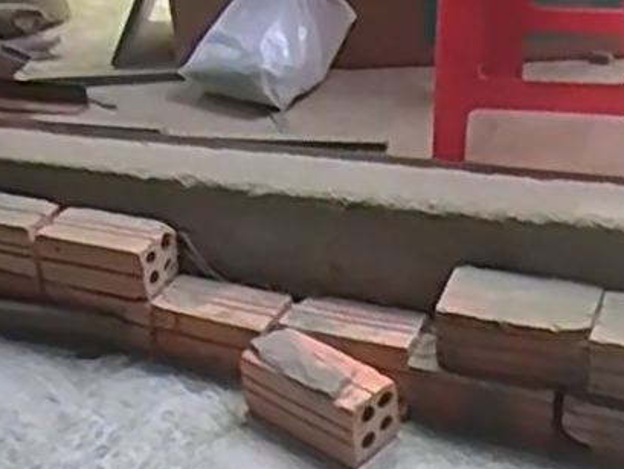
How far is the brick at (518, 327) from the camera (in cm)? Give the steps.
Endpoints: (433, 315), (589, 341)
Actual size ≈ 17.4 cm
Size in the image = sqrt((589 - 433)^2 + (341 - 315)^2) = 158 px
Focal length ≈ 1080 px
Distance = focal length * actual size / size in the image = 1080 * 17.4 / 158 = 118.9 cm
